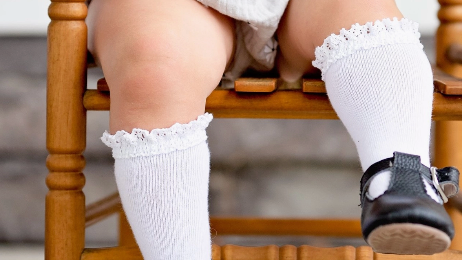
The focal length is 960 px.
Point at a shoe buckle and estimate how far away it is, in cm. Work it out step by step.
Position in the image: (437, 185)
Endpoints: (431, 167), (446, 203)
Span in the image = sqrt((446 - 431)**2 + (203 - 167)**2) = 39 px
True span ~ 2.6 cm
Depth = focal length * true span / span in the image = 960 * 2.6 / 39 = 64.0 cm
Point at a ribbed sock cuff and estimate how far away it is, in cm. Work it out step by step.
Position in the image: (364, 39)
Endpoints: (315, 54), (418, 23)
Span in the image = sqrt((418 - 315)**2 + (54 - 23)**2) = 108 px
True span ~ 7.4 cm
Depth = focal length * true span / span in the image = 960 * 7.4 / 108 = 65.8 cm
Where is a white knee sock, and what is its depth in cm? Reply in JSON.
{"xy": [169, 204], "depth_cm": 65.5}
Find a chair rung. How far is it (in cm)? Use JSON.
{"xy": [301, 105], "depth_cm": 72.1}
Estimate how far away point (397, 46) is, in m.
0.660
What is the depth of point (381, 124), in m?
0.645
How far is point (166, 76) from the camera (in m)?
0.660
